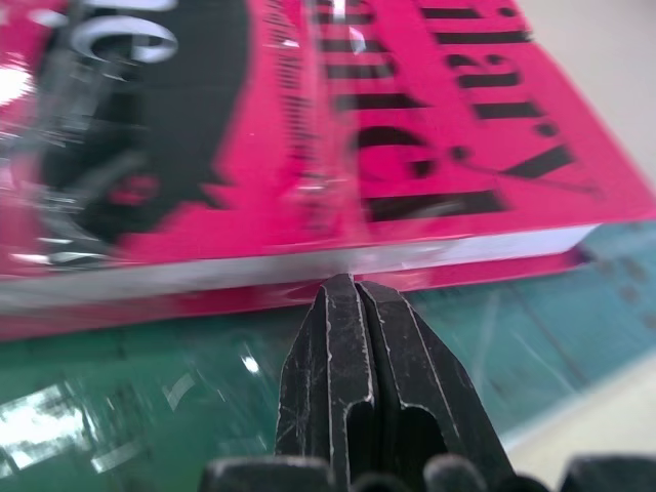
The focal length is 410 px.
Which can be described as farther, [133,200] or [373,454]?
[133,200]

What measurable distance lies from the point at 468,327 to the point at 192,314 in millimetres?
81

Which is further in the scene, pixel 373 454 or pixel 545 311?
pixel 545 311

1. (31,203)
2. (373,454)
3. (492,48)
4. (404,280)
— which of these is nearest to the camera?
(373,454)

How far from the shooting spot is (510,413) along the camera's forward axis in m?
0.117

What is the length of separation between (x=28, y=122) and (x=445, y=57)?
13.0 cm

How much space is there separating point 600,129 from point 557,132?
1.8 cm

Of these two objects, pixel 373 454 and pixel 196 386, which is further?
pixel 196 386

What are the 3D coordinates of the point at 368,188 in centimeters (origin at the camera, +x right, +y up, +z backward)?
(1.2, 1.5, -10.7)

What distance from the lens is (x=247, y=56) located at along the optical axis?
0.408 feet

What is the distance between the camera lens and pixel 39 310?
0.305ft

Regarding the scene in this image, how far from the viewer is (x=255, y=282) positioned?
0.327 ft

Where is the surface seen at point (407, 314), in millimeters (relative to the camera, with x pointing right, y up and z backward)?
(16, -13, -75)

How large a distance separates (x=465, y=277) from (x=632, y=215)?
0.170 feet

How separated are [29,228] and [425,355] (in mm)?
87

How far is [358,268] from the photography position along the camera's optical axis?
105 millimetres

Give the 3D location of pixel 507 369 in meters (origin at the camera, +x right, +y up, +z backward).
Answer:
(0.056, -0.038, -0.123)

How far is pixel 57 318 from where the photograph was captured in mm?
96

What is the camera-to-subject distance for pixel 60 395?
102 mm

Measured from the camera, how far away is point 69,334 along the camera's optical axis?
10.2 cm

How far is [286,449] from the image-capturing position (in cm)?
5.6

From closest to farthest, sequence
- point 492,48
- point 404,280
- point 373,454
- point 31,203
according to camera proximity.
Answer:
point 373,454
point 31,203
point 404,280
point 492,48

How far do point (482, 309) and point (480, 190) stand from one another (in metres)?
0.038
